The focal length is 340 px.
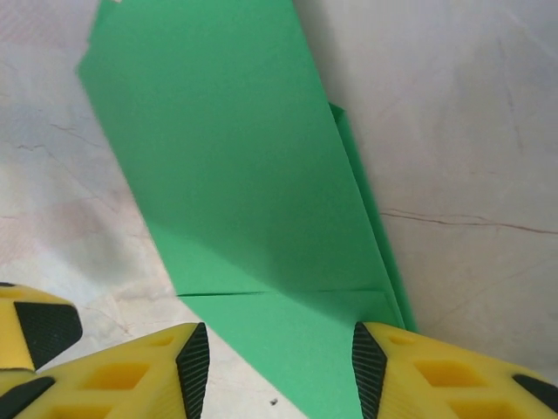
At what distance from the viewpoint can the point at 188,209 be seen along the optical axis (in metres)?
0.124

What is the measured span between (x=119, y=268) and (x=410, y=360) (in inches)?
5.47

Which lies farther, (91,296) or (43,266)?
(43,266)

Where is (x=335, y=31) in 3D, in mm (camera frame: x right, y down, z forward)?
(14, -42, 81)

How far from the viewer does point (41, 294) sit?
0.143 m

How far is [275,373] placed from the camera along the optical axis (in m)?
0.123

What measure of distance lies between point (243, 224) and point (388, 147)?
0.051 meters

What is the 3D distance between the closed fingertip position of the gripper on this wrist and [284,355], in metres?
0.030

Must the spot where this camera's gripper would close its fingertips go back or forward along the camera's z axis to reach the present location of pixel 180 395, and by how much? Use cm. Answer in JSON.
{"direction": "back", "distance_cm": 1.7}

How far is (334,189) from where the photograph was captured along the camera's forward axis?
8.9 cm

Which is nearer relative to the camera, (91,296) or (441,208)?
(441,208)

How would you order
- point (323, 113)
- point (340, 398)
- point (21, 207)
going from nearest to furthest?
1. point (323, 113)
2. point (340, 398)
3. point (21, 207)

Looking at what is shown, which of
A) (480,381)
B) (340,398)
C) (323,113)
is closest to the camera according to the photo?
(480,381)

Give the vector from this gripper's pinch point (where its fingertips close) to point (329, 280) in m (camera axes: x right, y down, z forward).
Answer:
(0.014, -0.015, 0.005)

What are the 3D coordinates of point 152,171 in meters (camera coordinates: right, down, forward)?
(-0.046, -0.015, 0.129)

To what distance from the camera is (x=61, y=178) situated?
0.171 metres

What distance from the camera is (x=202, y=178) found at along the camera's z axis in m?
0.115

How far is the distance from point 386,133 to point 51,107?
154mm

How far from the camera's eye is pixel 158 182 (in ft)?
0.423

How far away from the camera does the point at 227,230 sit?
0.116 meters

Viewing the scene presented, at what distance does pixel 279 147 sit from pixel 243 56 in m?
0.026

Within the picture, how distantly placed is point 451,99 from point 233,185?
0.209 ft

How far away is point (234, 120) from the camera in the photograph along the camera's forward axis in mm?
100

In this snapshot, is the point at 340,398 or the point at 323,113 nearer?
the point at 323,113

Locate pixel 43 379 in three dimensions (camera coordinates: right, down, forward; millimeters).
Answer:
(-43, 31, 63)

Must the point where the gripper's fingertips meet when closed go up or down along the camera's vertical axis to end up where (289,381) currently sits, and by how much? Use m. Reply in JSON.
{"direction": "down", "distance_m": 0.025}

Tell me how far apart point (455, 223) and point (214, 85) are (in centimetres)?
7.5
